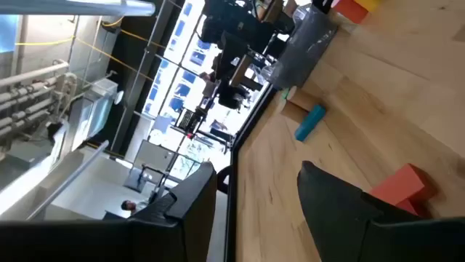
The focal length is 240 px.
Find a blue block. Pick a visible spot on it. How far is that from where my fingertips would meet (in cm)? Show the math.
Where the fingertips would meet: pixel (256, 174), depth ~ 11.0 cm
Blue block: pixel (315, 116), depth ~ 40.2 cm
Ahead = object depth - fingertip depth = 40.2 - 11.0 = 29.2 cm
Right of the fingertips ~ 12.8 cm
Down from the fingertips ~ -4.9 cm
Total distance = sqrt(ahead**2 + right**2 + down**2) = sqrt(29.2**2 + 12.8**2 + (-4.9)**2) = 32.3 cm
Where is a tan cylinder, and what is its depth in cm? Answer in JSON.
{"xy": [302, 99], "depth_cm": 44.0}
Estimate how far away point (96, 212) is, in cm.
391.0
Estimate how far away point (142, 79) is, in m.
4.28
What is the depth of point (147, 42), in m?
4.04
